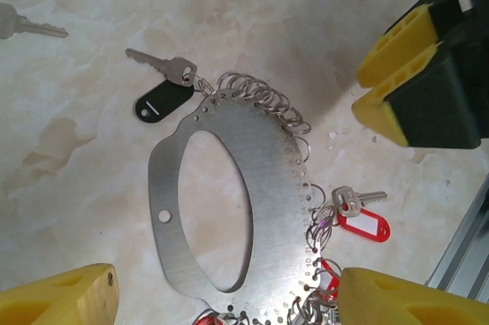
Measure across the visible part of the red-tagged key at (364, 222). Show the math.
Physical size ≈ 2.2 cm
Edges: (359, 235), (369, 211)
Size in the image = √((369 − 359)² + (235 − 211)²) = 26 px
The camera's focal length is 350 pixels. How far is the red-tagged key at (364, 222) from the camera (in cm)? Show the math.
Depth = focal length × physical size / size in the image = 350 × 2.2 / 26 = 29.6 cm
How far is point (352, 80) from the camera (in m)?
0.31
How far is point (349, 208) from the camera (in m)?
0.28
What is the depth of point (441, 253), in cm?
30.2
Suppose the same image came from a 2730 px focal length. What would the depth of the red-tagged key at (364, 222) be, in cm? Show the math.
Depth = focal length × physical size / size in the image = 2730 × 2.2 / 26 = 231.0 cm
